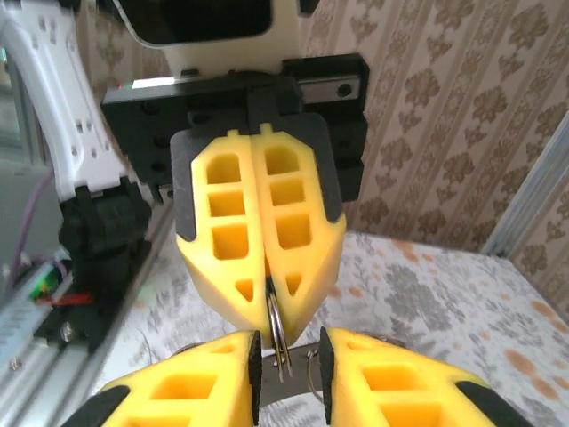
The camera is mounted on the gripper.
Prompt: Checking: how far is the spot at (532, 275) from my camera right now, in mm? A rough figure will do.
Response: 734

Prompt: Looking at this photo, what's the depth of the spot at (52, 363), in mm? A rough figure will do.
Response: 355

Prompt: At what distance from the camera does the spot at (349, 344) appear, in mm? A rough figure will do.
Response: 80

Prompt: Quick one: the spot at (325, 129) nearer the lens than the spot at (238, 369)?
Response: nope

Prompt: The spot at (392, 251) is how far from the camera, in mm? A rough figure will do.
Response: 682

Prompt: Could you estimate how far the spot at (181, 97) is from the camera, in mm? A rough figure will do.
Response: 119

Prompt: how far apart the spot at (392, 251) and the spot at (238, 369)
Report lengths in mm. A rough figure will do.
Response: 652

